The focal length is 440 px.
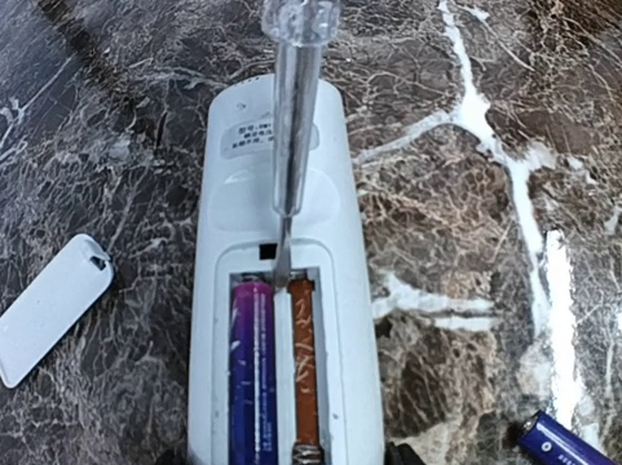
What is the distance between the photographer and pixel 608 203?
0.116 meters

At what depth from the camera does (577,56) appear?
142 millimetres

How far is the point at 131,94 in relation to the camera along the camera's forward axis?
0.179 m

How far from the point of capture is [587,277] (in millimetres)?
108

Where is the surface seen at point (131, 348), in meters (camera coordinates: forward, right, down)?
(0.125, -0.055, 0.036)

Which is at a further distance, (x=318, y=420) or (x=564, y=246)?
(x=564, y=246)

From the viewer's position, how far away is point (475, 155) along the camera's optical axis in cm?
13.2

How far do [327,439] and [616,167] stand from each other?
0.120m

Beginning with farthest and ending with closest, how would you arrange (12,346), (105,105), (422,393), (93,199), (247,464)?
1. (105,105)
2. (93,199)
3. (12,346)
4. (422,393)
5. (247,464)

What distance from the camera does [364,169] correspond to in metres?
0.137

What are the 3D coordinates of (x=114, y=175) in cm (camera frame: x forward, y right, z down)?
(15.9, -7.6, -2.2)

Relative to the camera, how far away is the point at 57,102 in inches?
7.55

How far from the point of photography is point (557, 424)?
0.087m

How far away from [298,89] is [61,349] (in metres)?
0.118

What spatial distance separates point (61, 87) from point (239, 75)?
0.348ft

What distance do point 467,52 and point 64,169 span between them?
17.0 cm

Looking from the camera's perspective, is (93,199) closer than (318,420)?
No

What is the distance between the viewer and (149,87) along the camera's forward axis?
179 millimetres

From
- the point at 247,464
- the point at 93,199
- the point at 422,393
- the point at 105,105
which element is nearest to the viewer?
the point at 247,464

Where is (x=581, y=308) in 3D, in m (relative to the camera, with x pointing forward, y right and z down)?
(0.105, 0.074, 0.020)

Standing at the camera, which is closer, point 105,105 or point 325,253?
point 325,253

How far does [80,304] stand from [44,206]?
5.7 cm

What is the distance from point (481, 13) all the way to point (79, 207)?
18.1cm
